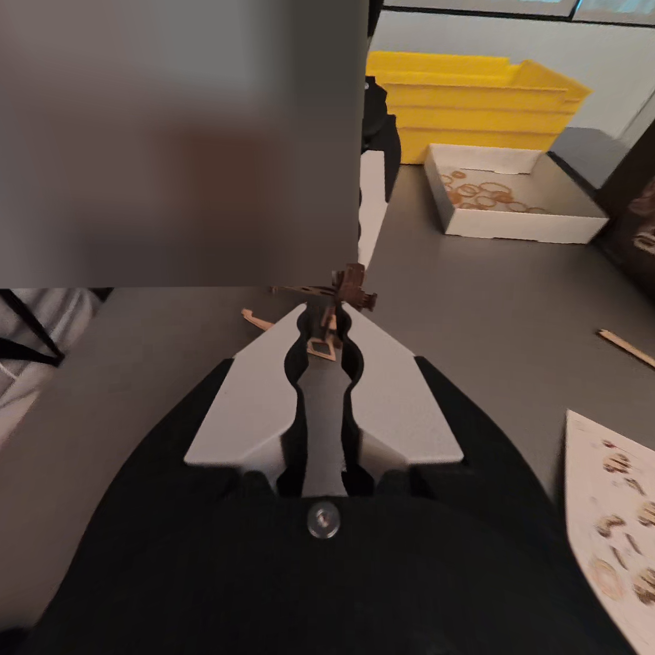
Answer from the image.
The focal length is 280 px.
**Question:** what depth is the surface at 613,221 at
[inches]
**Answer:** Its depth is about 11.9 inches.

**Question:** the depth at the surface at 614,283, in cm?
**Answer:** Looks like 28.6 centimeters.

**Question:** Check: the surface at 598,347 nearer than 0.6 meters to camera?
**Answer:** Yes.

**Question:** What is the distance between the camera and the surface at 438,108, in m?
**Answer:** Looks like 0.376 meters.

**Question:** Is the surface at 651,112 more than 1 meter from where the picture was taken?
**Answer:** Yes.

